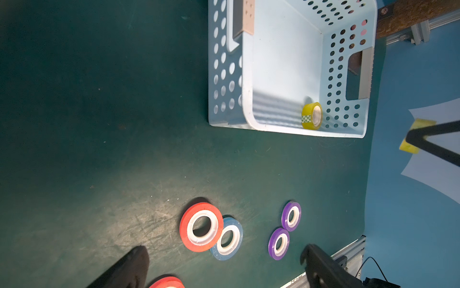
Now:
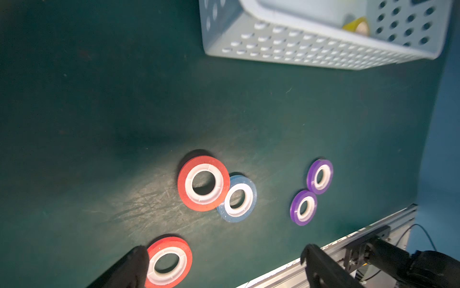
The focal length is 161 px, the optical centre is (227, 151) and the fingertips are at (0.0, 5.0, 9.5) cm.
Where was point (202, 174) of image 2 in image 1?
[200, 218]
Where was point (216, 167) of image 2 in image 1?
[213, 212]
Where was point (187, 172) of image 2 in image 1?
[190, 217]
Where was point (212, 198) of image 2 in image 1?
[208, 239]
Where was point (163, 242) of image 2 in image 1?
[161, 283]
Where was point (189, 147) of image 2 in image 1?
[192, 195]
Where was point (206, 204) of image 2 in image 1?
[203, 245]
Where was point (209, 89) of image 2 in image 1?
[211, 149]
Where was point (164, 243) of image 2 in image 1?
[162, 283]
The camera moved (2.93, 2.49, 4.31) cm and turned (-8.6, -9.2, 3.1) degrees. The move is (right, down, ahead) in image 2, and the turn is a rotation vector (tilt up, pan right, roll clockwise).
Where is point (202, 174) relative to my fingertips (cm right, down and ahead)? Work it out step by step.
Match in image 1: (200, 218)
Lens distortion: small
With the camera's turn undone = (200, 218) rotated by (8.6, 9.2, -3.1) degrees = (230, 191)
Disparity in x = 230 - 202 = 28 px
Pixels from centre = 230 - 227 = 3 px
Depth = (focal length · move right - pixels from centre · move ahead) / disparity = (161 · 2.93 - 3 · 4.31) / 28 = (471.73 - 12.93) / 28 = 458.8 / 28 = 16.4 cm
Right of the camera ≈ -2.6 cm
Down from the camera ≈ 2.1 cm
Offset = (right, down, depth) - fingertips = (-2.6, 2.1, 16.4) - (0.0, 5.0, 9.5) = (-2.6, -2.9, 6.9) cm
Between the fingers? no
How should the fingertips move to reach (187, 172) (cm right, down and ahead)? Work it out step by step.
Match in image 1: (190, 217)
Lens distortion: small
With the camera's turn undone = (190, 217) rotated by (8.6, 9.2, -3.1) degrees = (220, 190)
Disparity in x = 220 - 187 = 33 px
Pixels from centre = 220 - 227 = -7 px
Depth = (focal length · move right - pixels from centre · move ahead) / disparity = (161 · 2.93 - (-7) · 4.31) / 33 = (471.73 - (-30.17)) / 33 = 501.9 / 33 = 15.2 cm
Right of the camera ≈ -3.8 cm
Down from the camera ≈ 1.8 cm
Offset = (right, down, depth) - fingertips = (-3.8, 1.8, 15.2) - (0.0, 5.0, 9.5) = (-3.8, -3.2, 5.7) cm
Between the fingers? no
